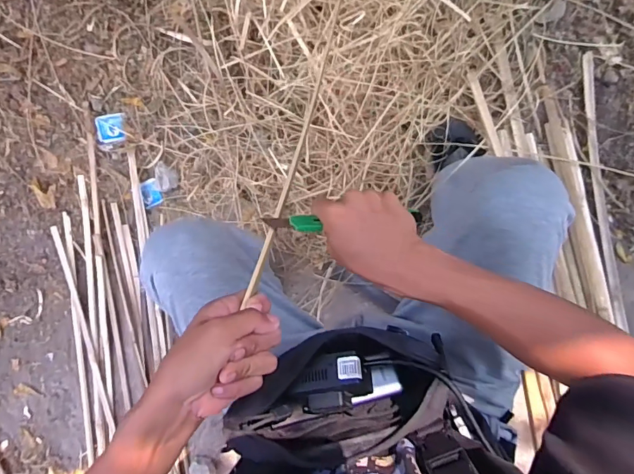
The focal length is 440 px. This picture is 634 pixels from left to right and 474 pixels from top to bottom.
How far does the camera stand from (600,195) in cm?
94.9

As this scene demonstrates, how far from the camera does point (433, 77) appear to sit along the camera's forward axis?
91.3 centimetres

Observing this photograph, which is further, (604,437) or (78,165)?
(78,165)

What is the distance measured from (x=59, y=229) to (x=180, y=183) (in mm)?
299

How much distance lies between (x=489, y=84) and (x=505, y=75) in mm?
35

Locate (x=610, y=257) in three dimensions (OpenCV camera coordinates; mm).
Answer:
(629, 43, 939)

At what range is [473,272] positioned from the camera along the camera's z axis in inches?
16.44

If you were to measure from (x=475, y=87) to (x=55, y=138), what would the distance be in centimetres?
93.3

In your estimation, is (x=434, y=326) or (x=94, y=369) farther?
(x=94, y=369)

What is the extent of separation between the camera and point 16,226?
1.017 meters

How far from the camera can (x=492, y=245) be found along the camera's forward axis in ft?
1.669

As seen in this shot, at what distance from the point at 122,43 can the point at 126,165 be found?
0.865ft

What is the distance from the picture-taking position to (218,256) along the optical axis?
1.709 feet

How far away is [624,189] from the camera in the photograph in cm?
94.9

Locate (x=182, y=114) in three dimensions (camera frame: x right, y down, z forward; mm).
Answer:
(-300, -273, 981)

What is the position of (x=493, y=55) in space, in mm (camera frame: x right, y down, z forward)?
(381, -391, 948)

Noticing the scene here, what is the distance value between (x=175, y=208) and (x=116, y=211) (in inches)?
5.30

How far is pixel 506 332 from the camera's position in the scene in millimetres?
410

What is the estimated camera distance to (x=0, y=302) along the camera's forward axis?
3.370ft

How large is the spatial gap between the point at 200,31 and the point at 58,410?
35.41 inches

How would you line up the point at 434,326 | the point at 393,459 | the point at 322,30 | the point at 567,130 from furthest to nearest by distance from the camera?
the point at 567,130
the point at 322,30
the point at 434,326
the point at 393,459

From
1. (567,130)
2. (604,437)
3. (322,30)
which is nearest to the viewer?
(604,437)

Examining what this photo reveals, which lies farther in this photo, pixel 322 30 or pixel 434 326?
pixel 322 30
